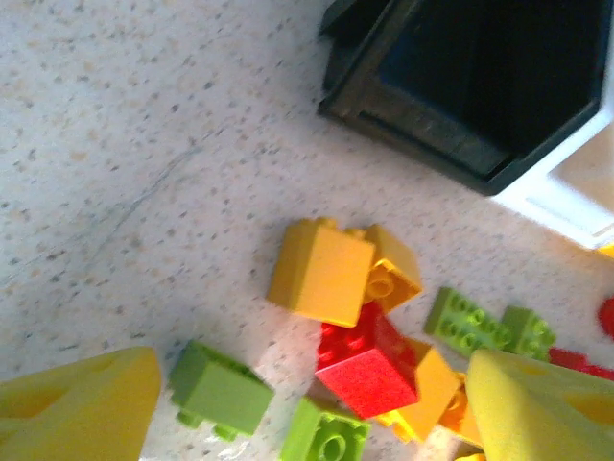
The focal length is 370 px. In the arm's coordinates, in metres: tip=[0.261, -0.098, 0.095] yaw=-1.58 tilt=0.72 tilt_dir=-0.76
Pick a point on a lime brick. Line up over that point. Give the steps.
Lime brick: pixel (326, 440)
Spot straight below the gripper: (215, 311)
Gap right in the picture: about 0.044 m
Gap up in the picture: about -0.059 m
Picture right, in the arm's axes = (cos(yaw), sin(yaw)) = (cos(-1.58), sin(-1.58)) = (-0.009, -1.000)
Picture up, in the arm's axes = (-sin(yaw), cos(yaw)) = (1.000, -0.009)
Move = gap right * picture right + gap up * picture up = 0.044 * (-0.009, -1.000) + (-0.059) * (1.000, -0.009) = (-0.059, -0.043) m
Goal = tip + move = (0.261, -0.098) + (-0.059, -0.043) = (0.202, -0.141) m
Distance to move = sqrt((-0.059)^2 + (-0.043)^2) = 0.073 m
Lined up before the move (within 0.02 m)? 0.073 >= 0.02, so no
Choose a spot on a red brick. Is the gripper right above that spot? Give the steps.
Red brick: pixel (369, 363)
Spot straight below the gripper: (215, 311)
Gap right in the picture: about 0.055 m
Gap up in the picture: about -0.020 m
Picture right, in the arm's axes = (cos(yaw), sin(yaw)) = (cos(-1.58), sin(-1.58)) = (-0.009, -1.000)
Picture up, in the arm's axes = (-sin(yaw), cos(yaw)) = (1.000, -0.009)
Move = gap right * picture right + gap up * picture up = 0.055 * (-0.009, -1.000) + (-0.020) * (1.000, -0.009) = (-0.020, -0.055) m
Goal = tip + move = (0.261, -0.098) + (-0.020, -0.055) = (0.241, -0.153) m
Distance to move = sqrt((-0.020)^2 + (-0.055)^2) = 0.059 m
Lined up (within 0.02 m)? 0.059 >= 0.02, so no
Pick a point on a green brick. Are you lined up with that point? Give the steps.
Green brick: pixel (221, 389)
Spot straight below the gripper: (215, 311)
Gap right in the picture: about -0.007 m
Gap up in the picture: about -0.023 m
Picture right, in the arm's axes = (cos(yaw), sin(yaw)) = (cos(-1.58), sin(-1.58)) = (-0.009, -1.000)
Picture up, in the arm's axes = (-sin(yaw), cos(yaw)) = (1.000, -0.009)
Move = gap right * picture right + gap up * picture up = -0.007 * (-0.009, -1.000) + (-0.023) * (1.000, -0.009) = (-0.023, 0.007) m
Goal = tip + move = (0.261, -0.098) + (-0.023, 0.007) = (0.238, -0.091) m
Distance to move = sqrt((-0.023)^2 + 0.007^2) = 0.024 m
Lined up (within 0.02 m)? 0.024 >= 0.02, so no
